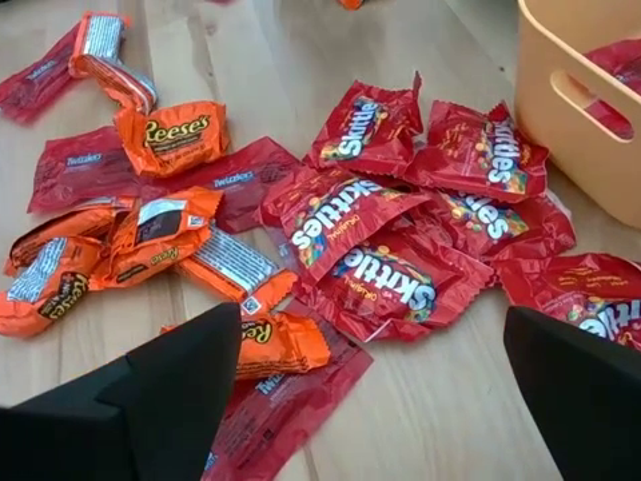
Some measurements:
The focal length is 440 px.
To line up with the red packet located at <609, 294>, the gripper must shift right.
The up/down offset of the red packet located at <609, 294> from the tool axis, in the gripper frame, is 3.5 centimetres down.
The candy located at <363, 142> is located 16.5 centimetres from the end effector's fingertips.
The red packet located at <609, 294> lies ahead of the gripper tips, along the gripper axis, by 7.9 centimetres.
